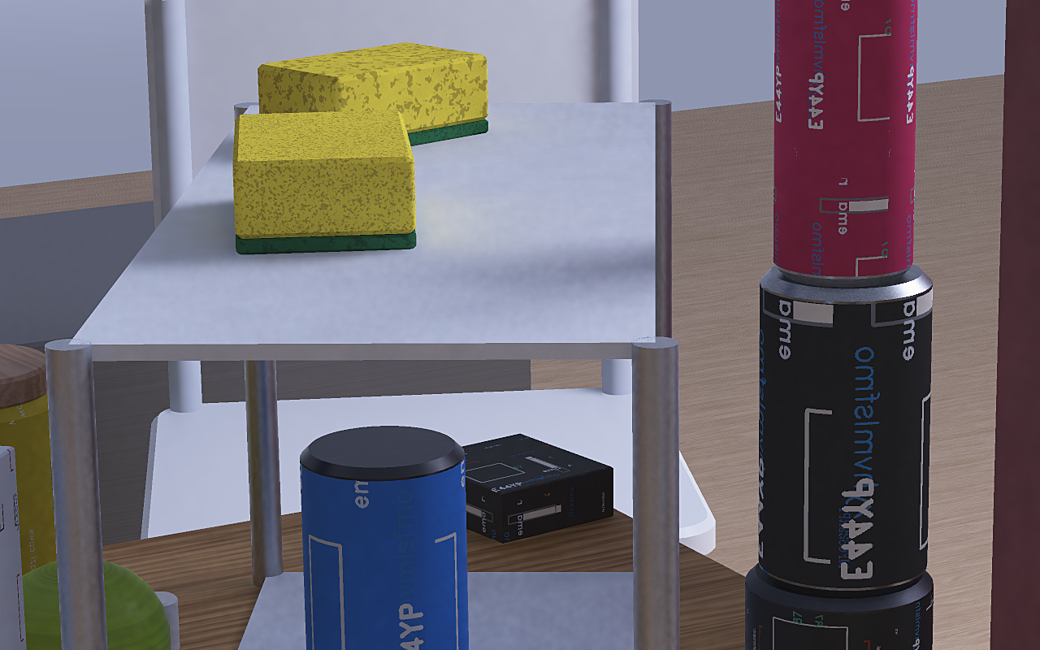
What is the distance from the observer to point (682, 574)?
1506 mm

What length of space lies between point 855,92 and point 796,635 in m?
0.213

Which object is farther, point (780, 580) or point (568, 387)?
point (568, 387)

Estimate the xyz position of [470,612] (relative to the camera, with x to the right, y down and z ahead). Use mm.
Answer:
(-24, 139, 1440)

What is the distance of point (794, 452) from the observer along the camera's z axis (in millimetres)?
1132

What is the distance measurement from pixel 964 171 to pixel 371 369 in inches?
117.37

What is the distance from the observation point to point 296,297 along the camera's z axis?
3.464 feet

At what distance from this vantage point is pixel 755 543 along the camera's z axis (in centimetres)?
365.6

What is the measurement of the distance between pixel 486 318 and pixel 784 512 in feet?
0.590

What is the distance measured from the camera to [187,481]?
238.3cm

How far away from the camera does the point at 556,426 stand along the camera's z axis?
8.274 feet

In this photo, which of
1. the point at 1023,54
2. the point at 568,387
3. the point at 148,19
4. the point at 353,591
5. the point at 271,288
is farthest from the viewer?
the point at 568,387

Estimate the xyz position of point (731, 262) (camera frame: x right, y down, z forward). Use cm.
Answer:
(36.7, -10.8, 514.4)

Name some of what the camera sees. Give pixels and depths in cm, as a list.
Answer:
- box (532, 488): 156.3 cm

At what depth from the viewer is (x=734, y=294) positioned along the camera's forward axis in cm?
491.8

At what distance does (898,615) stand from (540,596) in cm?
34.5

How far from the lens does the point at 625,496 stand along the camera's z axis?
7.631ft

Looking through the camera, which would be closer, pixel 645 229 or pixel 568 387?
pixel 645 229
